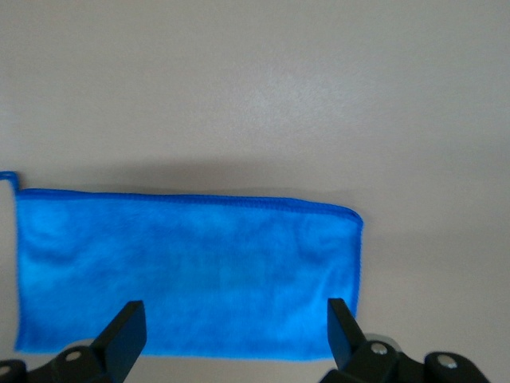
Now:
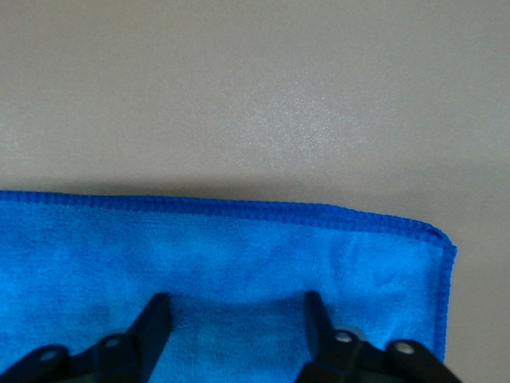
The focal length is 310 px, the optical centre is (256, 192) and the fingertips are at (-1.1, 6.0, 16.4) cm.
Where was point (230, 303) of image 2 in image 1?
[237, 254]
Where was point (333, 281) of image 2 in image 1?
[295, 241]
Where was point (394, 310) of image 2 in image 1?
[332, 258]
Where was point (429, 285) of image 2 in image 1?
[351, 243]
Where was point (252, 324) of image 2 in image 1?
[249, 266]
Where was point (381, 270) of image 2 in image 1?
[323, 235]
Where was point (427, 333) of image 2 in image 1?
[351, 271]
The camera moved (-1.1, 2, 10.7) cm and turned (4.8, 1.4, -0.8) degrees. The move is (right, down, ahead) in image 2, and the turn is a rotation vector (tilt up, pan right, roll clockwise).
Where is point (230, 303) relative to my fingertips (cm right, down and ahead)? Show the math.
Same point in image 1: (237, 254)
Lens distortion: small
Corrected for the turn = (237, 254) rotated by (-4.8, -1.4, 0.8) degrees = (228, 281)
Disparity in y = 281 - 303 = -22 px
Pixels from centre = 281 - 192 = 89 px
Depth = (focal length * move down - pixels from centre * move ahead) / disparity = (310 * 2 - 89 * 10.7) / (-22) = (620 - 952.3) / (-22) = -332.3 / (-22) = 15.1 cm
Right of the camera = (x - centre x) * depth / focal length = (230 - 256) * 15.1 / 310 = -1.3 cm
Down from the camera = (y - centre y) * depth / focal length = (303 - 192) * 15.1 / 310 = 5.4 cm
From the fingertips = (right, down, depth) - fingertips = (-1.3, 5.4, 15.1) - (-1.1, 6.0, 16.4) = (-0.2, -0.6, -1.3) cm
Would closing now pinch that exact spot? yes
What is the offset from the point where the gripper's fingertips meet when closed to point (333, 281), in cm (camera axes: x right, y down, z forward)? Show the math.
Same point in image 1: (295, 241)
Lens distortion: small
Corrected for the turn = (295, 241) rotated by (-4.8, -1.4, 0.8) degrees = (287, 268)
Disparity in x = 287 - 333 = -46 px
Pixels from centre = 287 - 256 = 31 px
Depth = (focal length * move right - pixels from centre * move ahead) / disparity = (310 * (-1.1) - 31 * 10.7) / (-46) = (-341 - 331.7) / (-46) = -672.7 / (-46) = 14.6 cm
Right of the camera = (x - centre x) * depth / focal length = (333 - 256) * 14.6 / 310 = 3.6 cm
Down from the camera = (y - centre y) * depth / focal length = (281 - 192) * 14.6 / 310 = 4.2 cm
From the fingertips = (right, down, depth) - fingertips = (3.6, 4.2, 14.6) - (-1.1, 6.0, 16.4) = (4.7, -1.8, -1.8) cm
Would closing now pinch that exact spot? no
